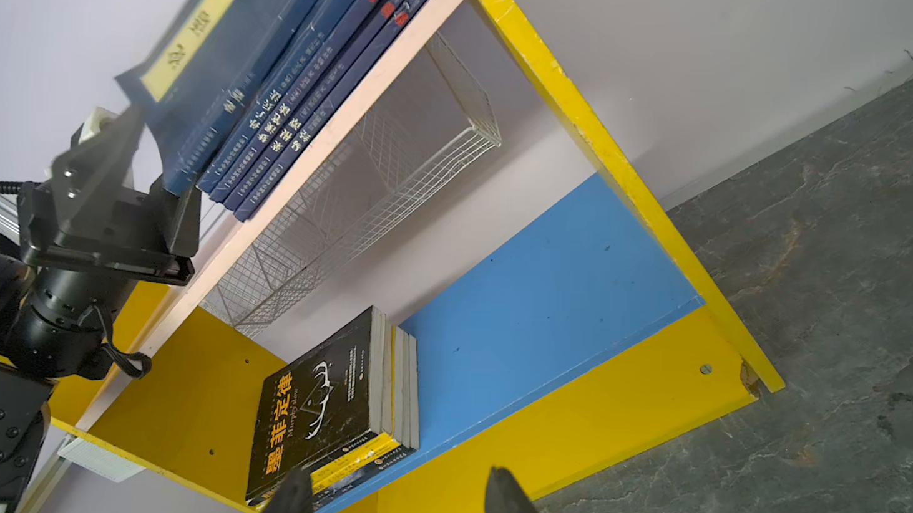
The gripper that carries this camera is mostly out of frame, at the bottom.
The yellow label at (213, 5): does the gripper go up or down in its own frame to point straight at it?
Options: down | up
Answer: up
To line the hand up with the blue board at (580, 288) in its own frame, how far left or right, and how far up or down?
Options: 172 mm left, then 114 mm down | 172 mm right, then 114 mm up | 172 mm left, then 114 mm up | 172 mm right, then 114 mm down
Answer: 172 mm right, then 114 mm down
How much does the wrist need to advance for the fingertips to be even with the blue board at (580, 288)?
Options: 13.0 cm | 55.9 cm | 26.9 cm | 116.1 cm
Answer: 26.9 cm
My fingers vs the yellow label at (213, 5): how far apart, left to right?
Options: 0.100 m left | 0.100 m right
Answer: 0.100 m left
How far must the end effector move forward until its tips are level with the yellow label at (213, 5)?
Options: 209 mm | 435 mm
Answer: 209 mm
